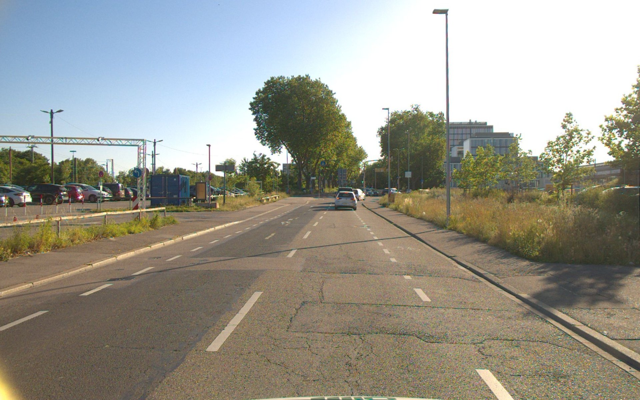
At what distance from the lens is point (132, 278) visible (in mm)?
9481

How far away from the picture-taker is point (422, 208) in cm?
2938

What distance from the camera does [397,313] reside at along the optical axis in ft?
21.8

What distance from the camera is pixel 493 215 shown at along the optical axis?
1677cm

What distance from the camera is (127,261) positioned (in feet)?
38.6

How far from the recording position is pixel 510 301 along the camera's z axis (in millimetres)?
7633

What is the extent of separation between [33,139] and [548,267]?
21960 mm

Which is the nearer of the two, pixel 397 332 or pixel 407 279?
pixel 397 332

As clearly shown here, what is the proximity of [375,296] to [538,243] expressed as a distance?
664 centimetres

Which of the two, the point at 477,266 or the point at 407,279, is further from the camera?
the point at 477,266

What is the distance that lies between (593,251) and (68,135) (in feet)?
70.0

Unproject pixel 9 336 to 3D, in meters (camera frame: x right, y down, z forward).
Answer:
(-3.37, 1.42, 5.74)

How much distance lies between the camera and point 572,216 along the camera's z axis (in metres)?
14.6

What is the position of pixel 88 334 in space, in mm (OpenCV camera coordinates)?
(-2498, 1387, 5672)

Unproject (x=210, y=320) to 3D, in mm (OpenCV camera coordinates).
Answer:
(-1312, 1354, 6168)

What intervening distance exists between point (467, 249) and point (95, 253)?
360 inches

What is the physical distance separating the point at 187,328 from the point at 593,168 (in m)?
30.2

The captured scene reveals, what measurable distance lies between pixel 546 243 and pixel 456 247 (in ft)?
7.83

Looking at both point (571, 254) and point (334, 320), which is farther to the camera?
point (571, 254)

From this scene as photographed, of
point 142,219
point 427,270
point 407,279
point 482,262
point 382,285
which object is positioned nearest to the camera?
point 382,285

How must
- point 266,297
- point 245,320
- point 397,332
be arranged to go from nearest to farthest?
1. point 397,332
2. point 245,320
3. point 266,297

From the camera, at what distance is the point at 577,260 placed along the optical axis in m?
11.3

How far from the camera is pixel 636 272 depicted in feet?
31.6
